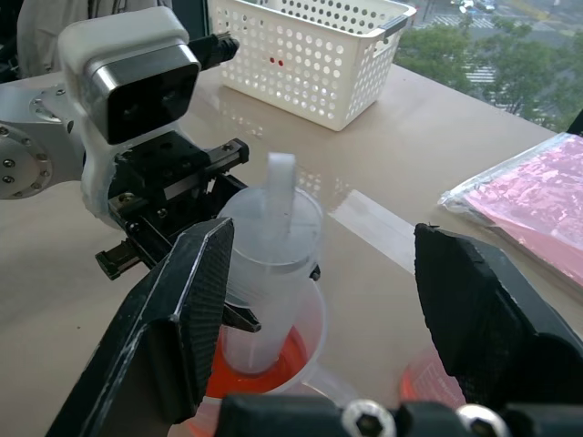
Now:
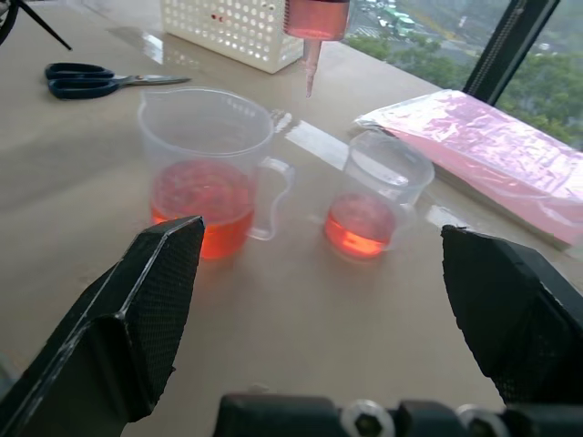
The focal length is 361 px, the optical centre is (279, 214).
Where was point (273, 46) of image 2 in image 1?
[340, 100]
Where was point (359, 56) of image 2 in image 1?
[443, 92]
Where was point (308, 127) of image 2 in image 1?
[380, 211]
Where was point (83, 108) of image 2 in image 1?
hidden
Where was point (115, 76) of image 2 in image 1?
hidden
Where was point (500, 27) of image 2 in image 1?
out of view
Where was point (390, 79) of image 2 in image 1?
[482, 123]
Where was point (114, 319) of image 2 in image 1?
on the gripper
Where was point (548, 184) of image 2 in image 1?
out of view
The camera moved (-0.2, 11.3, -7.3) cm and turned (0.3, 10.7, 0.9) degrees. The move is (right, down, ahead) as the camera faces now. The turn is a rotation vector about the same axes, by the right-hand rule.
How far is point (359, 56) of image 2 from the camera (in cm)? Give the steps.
Same point in image 1: (443, 92)
Lens distortion: small
Without the rotation = (443, 92) rotated by (-0.3, -10.7, -0.9) degrees = (365, 100)
Parallax in y = 100 − 56 = 44 px
Pixels from centre = 100 − 214 = -114 px
Depth = (focal length × move down − pixels from centre × move ahead) / parallax = (361 × 11.3 − (-114) × (-7.3)) / 44 = (4079.3 − 832.2) / 44 = 3247.1 / 44 = 73.8 cm
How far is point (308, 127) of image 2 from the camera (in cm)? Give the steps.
Same point in image 1: (380, 211)
Lens distortion: small
Without the rotation = (380, 211) rotated by (-0.3, -10.7, -0.9) degrees = (310, 212)
Parallax in y = 212 − 127 = 85 px
Pixels from centre = 212 − 214 = -2 px
Depth = (focal length × move down − pixels from centre × move ahead) / parallax = (361 × 11.3 − (-2) × (-7.3)) / 85 = (4079.3 − 14.6) / 85 = 4064.7 / 85 = 47.8 cm
